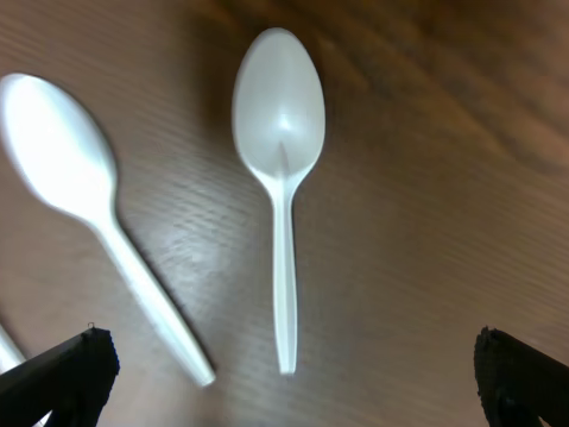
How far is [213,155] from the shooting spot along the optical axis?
173mm

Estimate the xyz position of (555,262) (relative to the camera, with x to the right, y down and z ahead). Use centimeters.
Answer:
(14.2, 2.5, 19.8)

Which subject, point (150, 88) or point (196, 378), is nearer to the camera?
point (150, 88)

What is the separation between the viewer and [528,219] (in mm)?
190

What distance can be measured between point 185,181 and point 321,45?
0.272 ft

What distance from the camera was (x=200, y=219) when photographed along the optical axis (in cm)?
18.1

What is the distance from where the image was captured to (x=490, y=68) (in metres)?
0.167

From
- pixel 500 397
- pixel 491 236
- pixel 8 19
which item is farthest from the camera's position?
pixel 491 236

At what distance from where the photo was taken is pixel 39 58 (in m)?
0.158

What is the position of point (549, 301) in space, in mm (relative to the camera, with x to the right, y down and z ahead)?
(144, 48, 205)

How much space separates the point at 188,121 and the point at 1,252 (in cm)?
10.9

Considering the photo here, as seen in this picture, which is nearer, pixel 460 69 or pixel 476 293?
pixel 460 69

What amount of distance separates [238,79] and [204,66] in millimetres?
17

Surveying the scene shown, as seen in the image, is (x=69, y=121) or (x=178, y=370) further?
(x=178, y=370)

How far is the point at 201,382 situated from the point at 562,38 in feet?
0.787

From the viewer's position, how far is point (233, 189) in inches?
7.00

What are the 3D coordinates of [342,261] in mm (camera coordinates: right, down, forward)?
(29, 24, 192)

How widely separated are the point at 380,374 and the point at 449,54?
0.547 ft

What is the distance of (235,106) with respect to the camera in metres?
0.160

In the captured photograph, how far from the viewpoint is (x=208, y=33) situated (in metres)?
0.158

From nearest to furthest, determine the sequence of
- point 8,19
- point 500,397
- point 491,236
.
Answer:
point 500,397 < point 8,19 < point 491,236

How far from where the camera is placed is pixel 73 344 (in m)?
0.083

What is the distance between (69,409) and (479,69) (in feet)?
0.619
